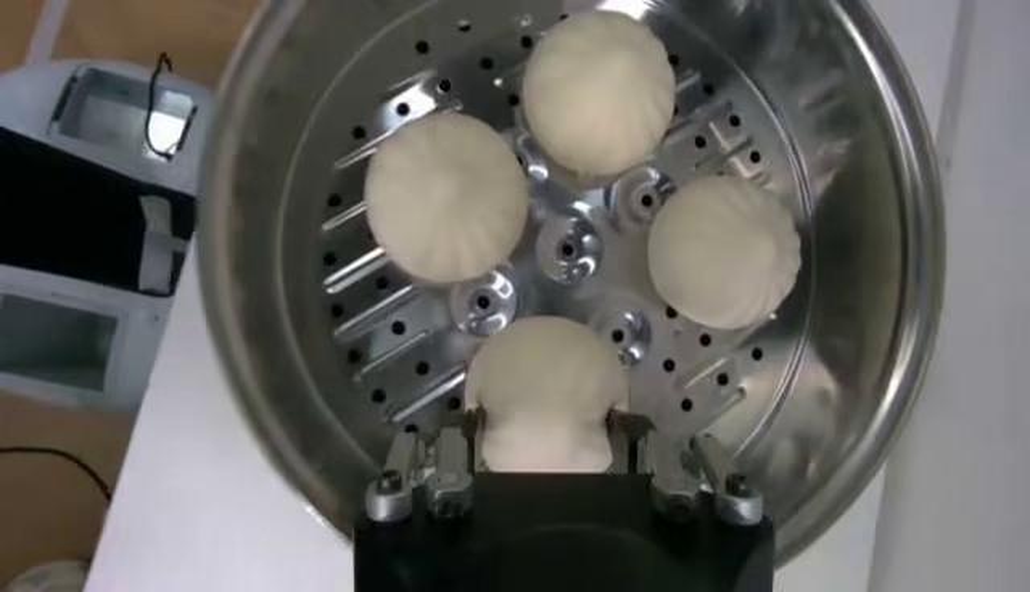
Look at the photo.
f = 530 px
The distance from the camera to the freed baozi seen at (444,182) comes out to 22 cm.
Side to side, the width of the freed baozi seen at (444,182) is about 7 cm.
